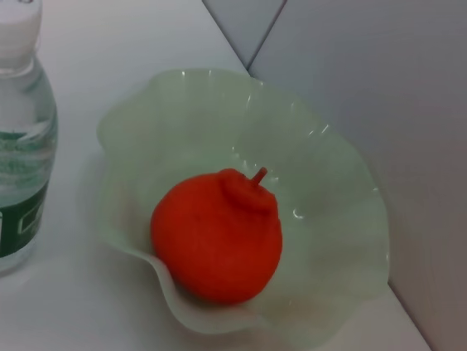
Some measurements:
Q: In the real world, how wide is the pale translucent fruit plate at column 197, row 120? Answer in cm. No need to be exact. Reply in plain English.
A: 20 cm or so.
Q: distance camera the pale translucent fruit plate at column 197, row 120
Answer in cm. No need to be exact. Reply in plain English.
A: The camera is 39 cm from the pale translucent fruit plate at column 197, row 120.
